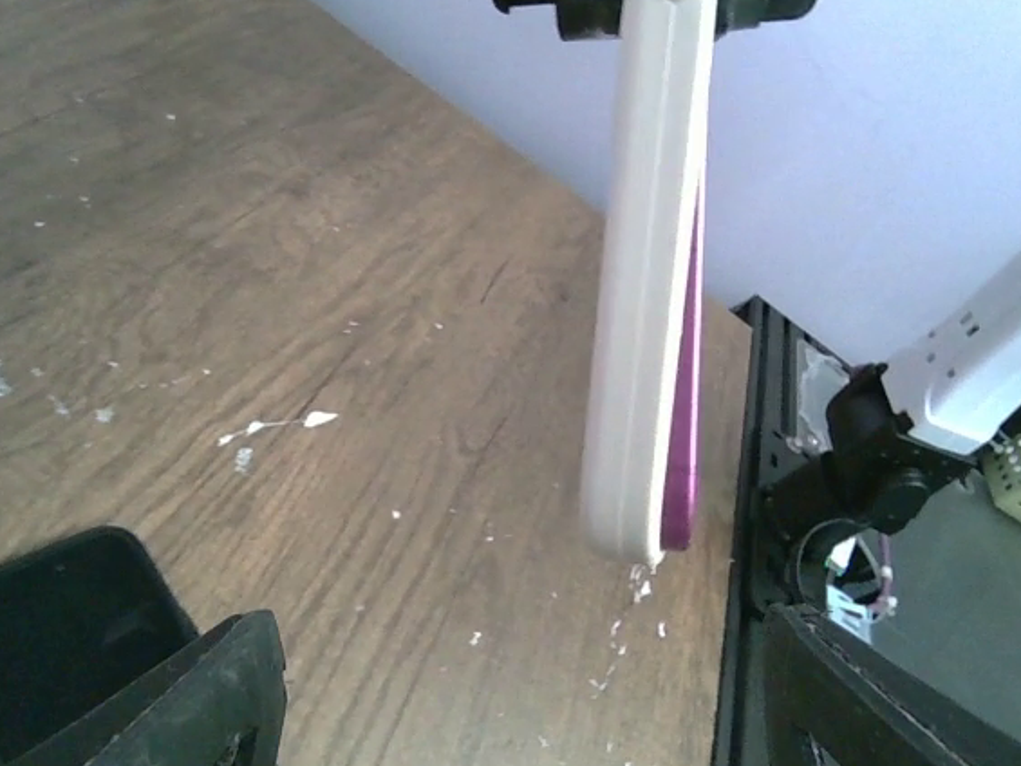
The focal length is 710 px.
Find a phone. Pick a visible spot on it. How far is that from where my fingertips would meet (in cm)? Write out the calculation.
Where the fingertips would meet: pixel (521, 652), depth ≈ 9.5 cm
Phone: pixel (647, 335), depth ≈ 10.0 cm
Ahead = object depth - fingertip depth = 10.0 - 9.5 = 0.5 cm
Right of the fingertips ≈ 1.8 cm
Down from the fingertips ≈ -4.3 cm
Straight-line distance = √(ahead² + right² + down²) = √(0.5² + 1.8² + (-4.3)²) = 4.7 cm
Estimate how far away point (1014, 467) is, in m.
0.772
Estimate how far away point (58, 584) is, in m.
0.275
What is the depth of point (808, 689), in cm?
7.9
